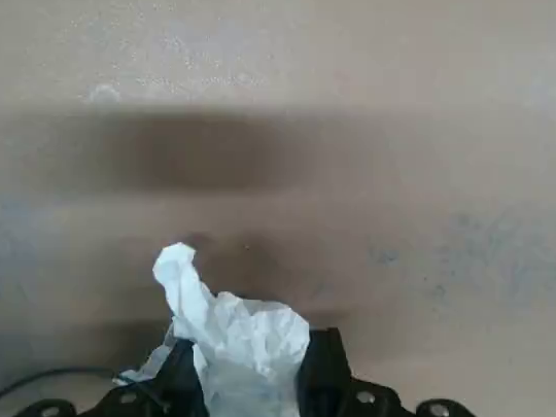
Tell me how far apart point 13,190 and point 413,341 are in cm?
17.7

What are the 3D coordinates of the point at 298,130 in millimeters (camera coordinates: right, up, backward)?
(8, 30, -154)

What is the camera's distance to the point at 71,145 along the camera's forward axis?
142 mm

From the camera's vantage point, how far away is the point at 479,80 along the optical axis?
0.533ft

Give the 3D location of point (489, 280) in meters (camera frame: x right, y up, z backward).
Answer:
(0.100, -0.034, -0.184)

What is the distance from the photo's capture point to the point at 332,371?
0.113 m

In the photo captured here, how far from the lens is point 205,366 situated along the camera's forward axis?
12.7 cm

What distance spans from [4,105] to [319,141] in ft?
0.363

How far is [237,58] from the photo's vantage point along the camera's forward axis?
0.476 ft

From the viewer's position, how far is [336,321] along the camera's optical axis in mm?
175

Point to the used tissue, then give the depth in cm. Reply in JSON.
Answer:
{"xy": [246, 347], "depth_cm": 12.7}

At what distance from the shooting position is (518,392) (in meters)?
0.202

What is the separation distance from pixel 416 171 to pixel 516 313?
93 millimetres

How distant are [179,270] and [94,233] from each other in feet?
0.121

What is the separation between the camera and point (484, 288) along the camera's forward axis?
18.5 cm

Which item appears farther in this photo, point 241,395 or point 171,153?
point 171,153

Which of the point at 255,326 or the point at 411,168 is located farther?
the point at 411,168

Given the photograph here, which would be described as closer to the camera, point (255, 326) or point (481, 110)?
point (255, 326)
